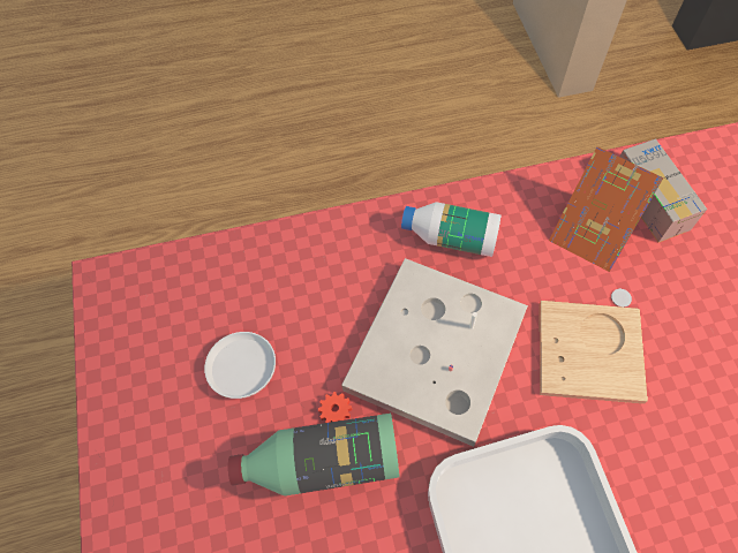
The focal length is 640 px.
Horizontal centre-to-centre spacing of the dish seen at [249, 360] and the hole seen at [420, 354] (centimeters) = 20.8
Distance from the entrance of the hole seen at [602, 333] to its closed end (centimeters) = 0.5
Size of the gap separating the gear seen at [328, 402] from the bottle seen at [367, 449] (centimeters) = 1.1
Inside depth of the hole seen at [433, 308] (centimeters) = 1.2
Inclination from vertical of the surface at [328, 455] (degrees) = 78
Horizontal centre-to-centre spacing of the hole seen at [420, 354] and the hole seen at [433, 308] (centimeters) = 6.1
